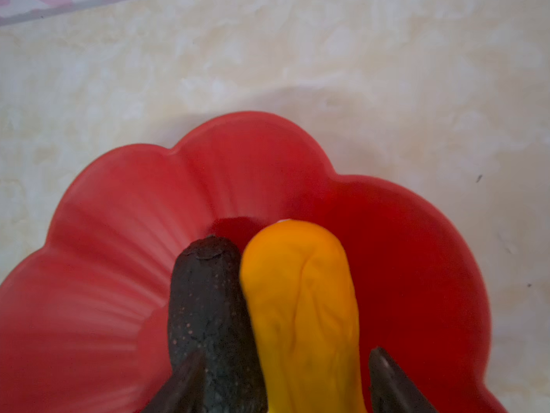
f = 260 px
1. Would you need to add to the red scalloped fruit bowl seen at <73, 364>'s x-coordinate to reach the centre's x?
yes
2. Turning the picture 90 degrees clockwise into portrait, which half would hold the red scalloped fruit bowl seen at <73, 364>, the bottom or top?
top
